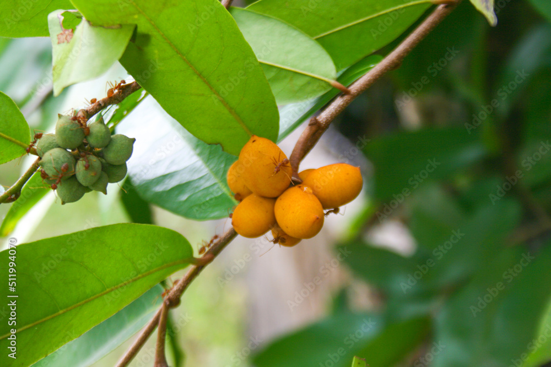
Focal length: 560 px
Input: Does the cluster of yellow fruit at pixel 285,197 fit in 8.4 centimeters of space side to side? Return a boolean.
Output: True
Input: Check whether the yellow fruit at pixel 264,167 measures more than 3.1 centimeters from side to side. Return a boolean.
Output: False
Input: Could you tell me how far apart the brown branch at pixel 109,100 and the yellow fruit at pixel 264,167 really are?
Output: 5.2 centimeters.
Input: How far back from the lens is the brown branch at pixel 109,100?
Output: 17.0 centimeters.
